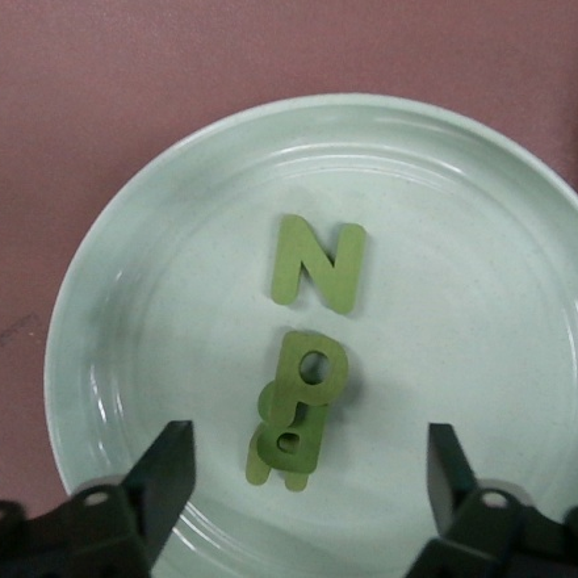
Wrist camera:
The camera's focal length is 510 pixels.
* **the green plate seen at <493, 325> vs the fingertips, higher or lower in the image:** higher
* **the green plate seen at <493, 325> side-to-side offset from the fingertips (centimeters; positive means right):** 6
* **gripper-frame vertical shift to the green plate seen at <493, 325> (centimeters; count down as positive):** -4
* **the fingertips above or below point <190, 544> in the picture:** above
